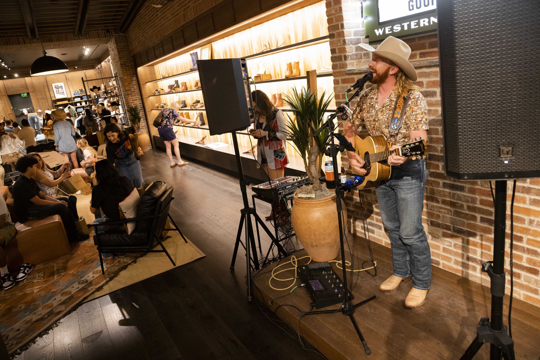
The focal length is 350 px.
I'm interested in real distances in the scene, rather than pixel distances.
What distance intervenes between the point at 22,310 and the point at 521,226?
406 cm

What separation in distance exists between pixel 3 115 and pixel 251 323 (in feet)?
64.4

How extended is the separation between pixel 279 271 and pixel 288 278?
123 millimetres

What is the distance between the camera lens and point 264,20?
5023 mm

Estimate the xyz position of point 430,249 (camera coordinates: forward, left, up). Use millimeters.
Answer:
(2604, -1206, -521)

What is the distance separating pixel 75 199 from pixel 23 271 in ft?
5.13

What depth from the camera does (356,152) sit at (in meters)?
2.39

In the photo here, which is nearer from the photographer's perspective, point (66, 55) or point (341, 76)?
point (341, 76)

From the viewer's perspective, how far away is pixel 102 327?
2.81 meters

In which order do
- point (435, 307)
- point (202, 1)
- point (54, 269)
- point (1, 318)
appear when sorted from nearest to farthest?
point (435, 307) < point (1, 318) < point (54, 269) < point (202, 1)

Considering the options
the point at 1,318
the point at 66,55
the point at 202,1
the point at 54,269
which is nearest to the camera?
the point at 1,318

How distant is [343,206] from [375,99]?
1106mm

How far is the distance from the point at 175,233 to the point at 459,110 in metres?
3.88

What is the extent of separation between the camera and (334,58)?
2.95 m

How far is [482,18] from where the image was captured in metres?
1.05

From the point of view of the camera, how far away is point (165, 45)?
821cm

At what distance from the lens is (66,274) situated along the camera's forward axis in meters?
3.79

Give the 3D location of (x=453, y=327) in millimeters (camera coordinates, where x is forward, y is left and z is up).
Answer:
(2014, -1068, -858)

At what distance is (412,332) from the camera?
2033mm

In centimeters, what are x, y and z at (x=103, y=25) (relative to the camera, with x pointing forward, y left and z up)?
(1034, 497, 462)

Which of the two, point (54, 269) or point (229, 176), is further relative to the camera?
point (229, 176)

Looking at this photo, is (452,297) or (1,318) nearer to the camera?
(452,297)

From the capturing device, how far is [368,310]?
7.45ft
